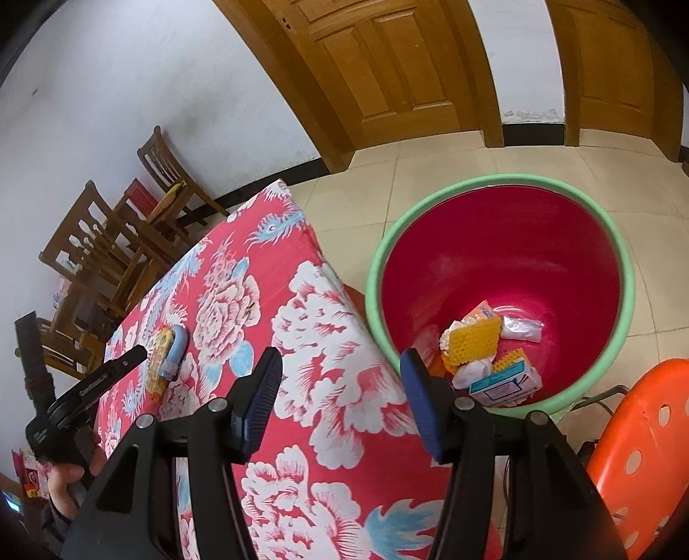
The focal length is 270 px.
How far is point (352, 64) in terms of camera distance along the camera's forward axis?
101.0 cm

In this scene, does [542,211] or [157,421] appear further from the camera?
[542,211]

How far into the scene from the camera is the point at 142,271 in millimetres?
1032

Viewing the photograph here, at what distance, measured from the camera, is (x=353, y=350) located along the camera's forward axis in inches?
7.31

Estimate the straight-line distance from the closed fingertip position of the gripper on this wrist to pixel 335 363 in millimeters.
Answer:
61

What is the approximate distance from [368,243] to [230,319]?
0.831m

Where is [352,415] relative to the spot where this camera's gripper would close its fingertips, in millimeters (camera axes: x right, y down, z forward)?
(6, 48, 30)

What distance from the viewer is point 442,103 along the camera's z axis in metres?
1.078

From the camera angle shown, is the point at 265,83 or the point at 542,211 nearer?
the point at 542,211

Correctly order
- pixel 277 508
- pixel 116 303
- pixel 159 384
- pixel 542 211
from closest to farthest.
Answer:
pixel 277 508 → pixel 542 211 → pixel 159 384 → pixel 116 303

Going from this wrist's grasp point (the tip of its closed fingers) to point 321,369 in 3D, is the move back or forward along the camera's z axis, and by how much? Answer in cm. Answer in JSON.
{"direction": "forward", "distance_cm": 5.9}

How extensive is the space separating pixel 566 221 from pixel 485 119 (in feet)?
3.564

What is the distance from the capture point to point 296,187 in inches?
62.33

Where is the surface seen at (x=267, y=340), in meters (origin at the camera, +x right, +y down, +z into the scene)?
(-0.067, 0.049, 0.228)

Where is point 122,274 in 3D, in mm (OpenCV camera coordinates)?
(-1032, -54, 922)

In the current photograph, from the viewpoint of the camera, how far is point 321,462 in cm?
14.8

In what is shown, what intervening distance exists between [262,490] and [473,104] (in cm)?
158.5

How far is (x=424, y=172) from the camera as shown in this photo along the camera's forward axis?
1.125 m

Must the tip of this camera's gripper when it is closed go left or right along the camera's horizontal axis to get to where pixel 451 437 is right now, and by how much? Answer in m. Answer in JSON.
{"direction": "right", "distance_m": 0.031}

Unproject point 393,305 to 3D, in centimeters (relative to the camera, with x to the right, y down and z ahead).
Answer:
(5.1, 2.0, 26.3)

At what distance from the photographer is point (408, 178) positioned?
1.146 m

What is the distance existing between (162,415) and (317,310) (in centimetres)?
24.0

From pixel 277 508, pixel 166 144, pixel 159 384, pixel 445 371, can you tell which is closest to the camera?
pixel 277 508

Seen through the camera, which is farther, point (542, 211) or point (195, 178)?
point (195, 178)

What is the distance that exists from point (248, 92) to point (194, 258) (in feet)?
3.944

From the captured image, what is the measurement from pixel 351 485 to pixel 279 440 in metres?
0.065

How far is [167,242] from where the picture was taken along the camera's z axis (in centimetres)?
129.3
